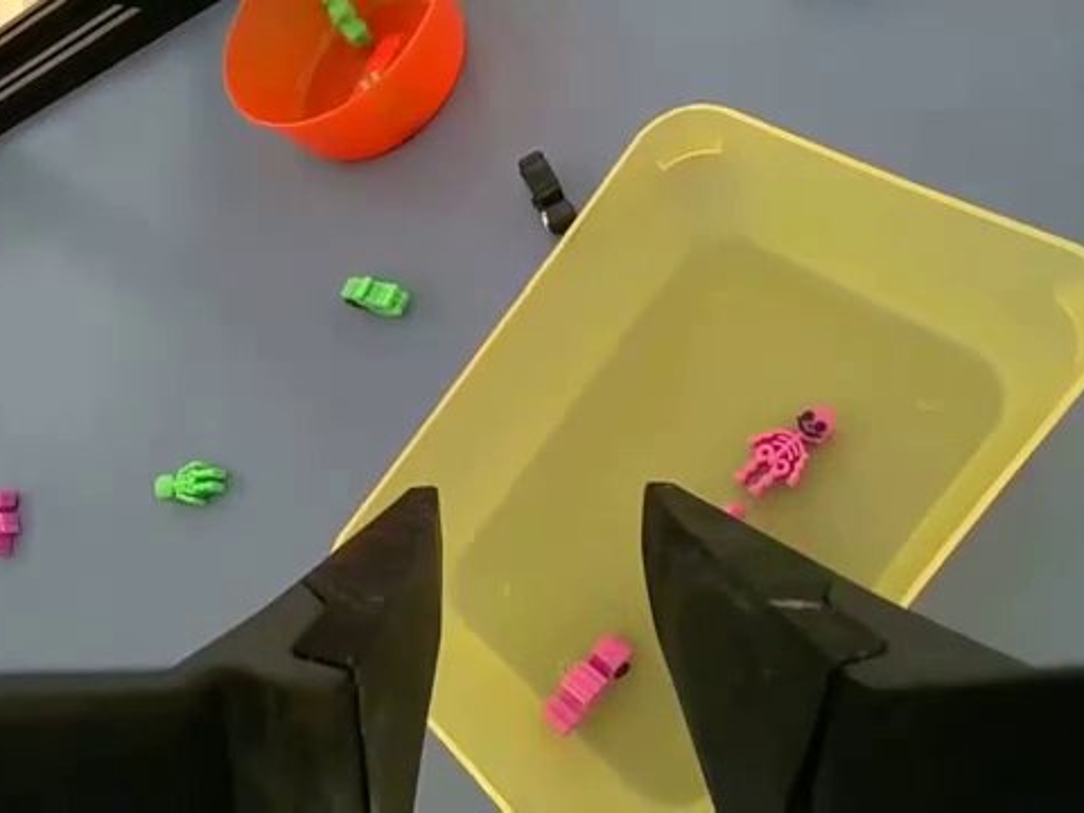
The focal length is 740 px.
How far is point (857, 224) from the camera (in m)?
0.206
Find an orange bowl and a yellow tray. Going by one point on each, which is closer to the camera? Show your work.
Orange bowl: at (380, 100), depth ≈ 31.3 cm
Yellow tray: at (768, 283), depth ≈ 25.1 cm
Compare the depths: 25.1 < 31.3
Closer to the camera: yellow tray
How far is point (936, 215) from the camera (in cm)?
18.0
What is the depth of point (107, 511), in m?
0.364
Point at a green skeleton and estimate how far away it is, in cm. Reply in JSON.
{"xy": [190, 486], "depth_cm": 32.9}
